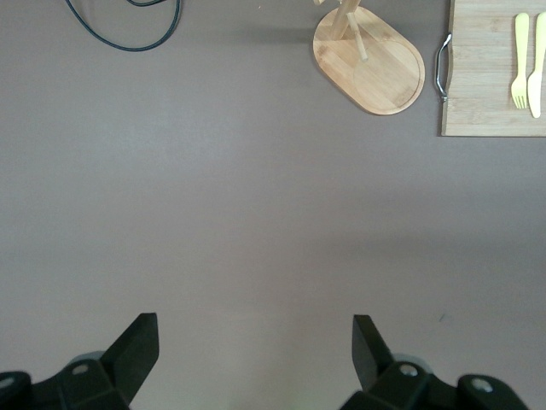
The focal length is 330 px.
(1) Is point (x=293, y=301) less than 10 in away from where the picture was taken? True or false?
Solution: false
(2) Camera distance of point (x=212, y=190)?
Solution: Roughly 0.631 m from the viewpoint.
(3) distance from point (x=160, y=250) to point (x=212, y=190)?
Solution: ~0.158 m
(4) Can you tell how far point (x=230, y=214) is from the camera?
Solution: Somewhere near 0.637 m.
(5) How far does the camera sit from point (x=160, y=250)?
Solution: It's 0.648 m away.
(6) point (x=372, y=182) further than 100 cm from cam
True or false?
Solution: false
